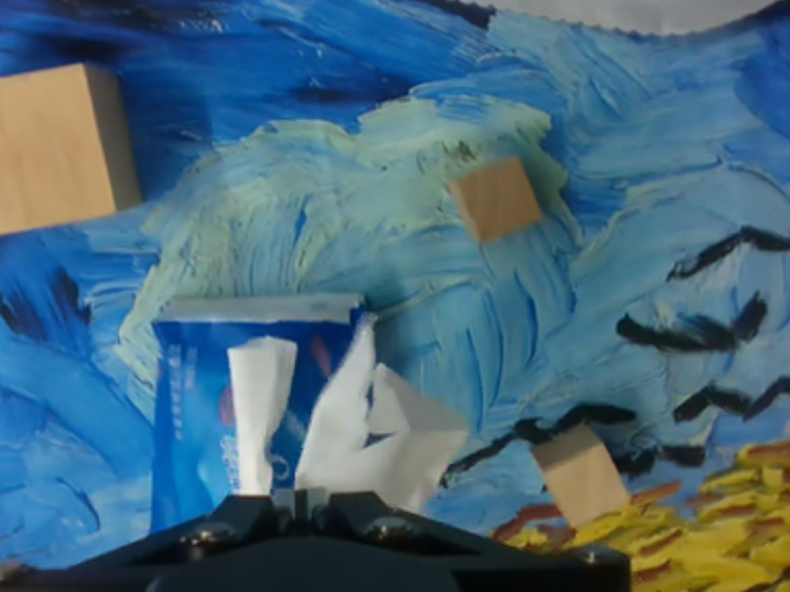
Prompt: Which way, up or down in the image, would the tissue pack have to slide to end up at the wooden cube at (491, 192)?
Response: up

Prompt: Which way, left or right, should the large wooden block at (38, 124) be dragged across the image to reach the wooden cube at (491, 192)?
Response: right

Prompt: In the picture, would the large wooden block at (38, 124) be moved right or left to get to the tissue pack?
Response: right

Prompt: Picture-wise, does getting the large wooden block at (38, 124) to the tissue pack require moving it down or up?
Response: down

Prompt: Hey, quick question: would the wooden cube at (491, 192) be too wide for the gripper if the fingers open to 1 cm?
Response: yes

